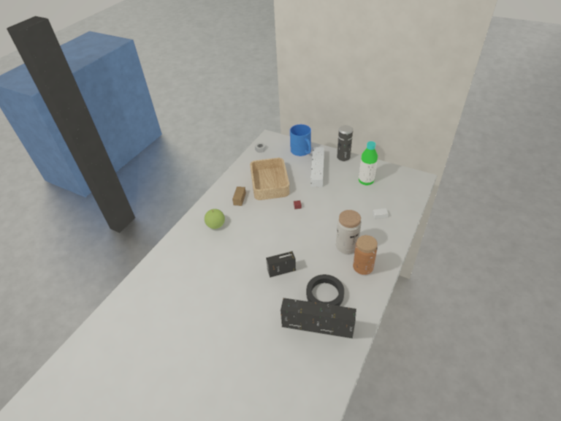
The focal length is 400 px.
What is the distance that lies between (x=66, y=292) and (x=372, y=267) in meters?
1.80

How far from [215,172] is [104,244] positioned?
888 mm

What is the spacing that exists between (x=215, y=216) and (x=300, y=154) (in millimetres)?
473

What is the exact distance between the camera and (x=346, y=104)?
5.392 ft

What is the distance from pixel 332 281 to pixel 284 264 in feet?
0.48

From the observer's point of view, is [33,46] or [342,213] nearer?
[342,213]

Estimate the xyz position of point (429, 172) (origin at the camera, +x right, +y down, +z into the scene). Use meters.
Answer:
(0.618, -0.159, 1.664)

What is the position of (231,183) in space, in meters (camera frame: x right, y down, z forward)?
(-0.183, -0.102, 1.491)

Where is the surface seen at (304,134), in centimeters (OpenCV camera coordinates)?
(9.5, -30.4, 160.3)

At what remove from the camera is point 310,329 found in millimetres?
1043

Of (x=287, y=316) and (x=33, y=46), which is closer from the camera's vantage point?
(x=287, y=316)

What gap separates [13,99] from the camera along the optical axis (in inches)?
91.54

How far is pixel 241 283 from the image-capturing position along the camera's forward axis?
1173 mm

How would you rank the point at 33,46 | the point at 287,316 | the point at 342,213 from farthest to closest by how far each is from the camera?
1. the point at 33,46
2. the point at 342,213
3. the point at 287,316

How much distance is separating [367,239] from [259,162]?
0.57 meters

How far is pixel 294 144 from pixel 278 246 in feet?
1.55

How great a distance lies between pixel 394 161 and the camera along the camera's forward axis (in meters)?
1.71

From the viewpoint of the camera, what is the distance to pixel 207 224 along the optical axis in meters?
1.30

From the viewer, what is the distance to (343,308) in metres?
1.00

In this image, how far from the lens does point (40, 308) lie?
84.13 inches

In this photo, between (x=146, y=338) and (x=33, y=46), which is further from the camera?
(x=33, y=46)

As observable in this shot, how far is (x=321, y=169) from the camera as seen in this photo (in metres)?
1.46

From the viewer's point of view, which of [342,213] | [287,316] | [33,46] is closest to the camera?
[287,316]
